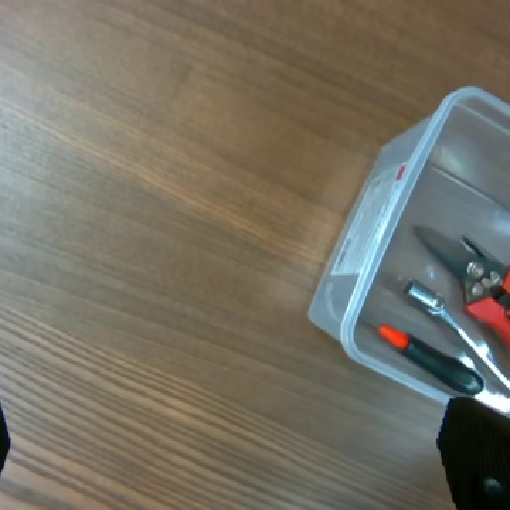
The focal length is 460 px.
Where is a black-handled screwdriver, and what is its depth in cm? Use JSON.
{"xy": [442, 366], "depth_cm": 36.3}
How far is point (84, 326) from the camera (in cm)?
33.8
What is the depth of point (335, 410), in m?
0.369
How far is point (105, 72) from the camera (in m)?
0.341
